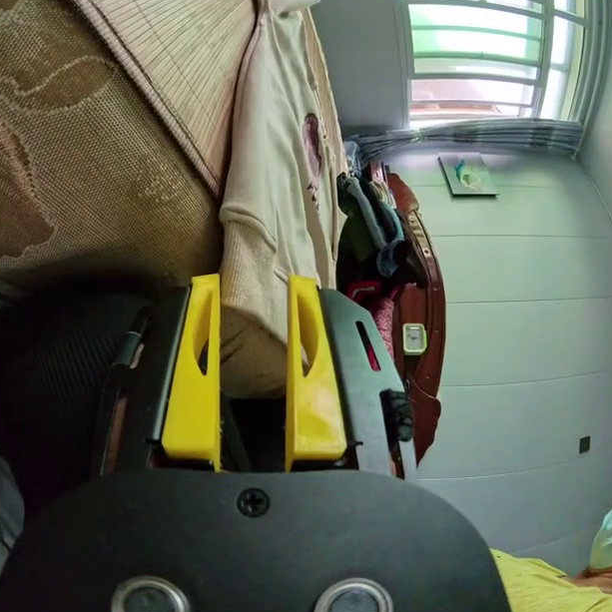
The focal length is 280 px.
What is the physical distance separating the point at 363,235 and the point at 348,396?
1.16m

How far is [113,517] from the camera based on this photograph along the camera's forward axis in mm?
38

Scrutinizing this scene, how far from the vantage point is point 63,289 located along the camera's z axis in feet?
0.48

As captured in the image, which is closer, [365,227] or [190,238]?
[190,238]

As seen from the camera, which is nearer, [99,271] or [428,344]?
[99,271]

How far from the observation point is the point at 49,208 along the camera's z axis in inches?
3.80

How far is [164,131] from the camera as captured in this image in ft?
0.41

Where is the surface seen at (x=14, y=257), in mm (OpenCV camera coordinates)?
(-169, -26, 105)

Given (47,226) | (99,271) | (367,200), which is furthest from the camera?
(367,200)

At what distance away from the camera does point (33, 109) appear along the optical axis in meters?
0.06

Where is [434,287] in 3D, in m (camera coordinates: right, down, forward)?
(0.889, -0.117, 1.862)

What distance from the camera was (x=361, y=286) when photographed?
133.6 cm

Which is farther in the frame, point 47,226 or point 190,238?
point 190,238

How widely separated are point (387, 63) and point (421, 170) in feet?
3.36

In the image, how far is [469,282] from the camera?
6.214 ft

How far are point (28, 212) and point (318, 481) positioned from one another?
0.549 feet

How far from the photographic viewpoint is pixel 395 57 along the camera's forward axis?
1641 mm

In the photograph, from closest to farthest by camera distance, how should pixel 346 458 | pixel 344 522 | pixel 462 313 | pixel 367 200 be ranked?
pixel 344 522
pixel 346 458
pixel 367 200
pixel 462 313

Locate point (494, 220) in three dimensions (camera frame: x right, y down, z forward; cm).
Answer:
(160.1, -66.2, 203.7)

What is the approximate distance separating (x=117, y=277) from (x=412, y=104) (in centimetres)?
309.2

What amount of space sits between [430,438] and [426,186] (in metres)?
2.02

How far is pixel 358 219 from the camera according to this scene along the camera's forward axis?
44.28 inches

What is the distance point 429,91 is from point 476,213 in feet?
4.11
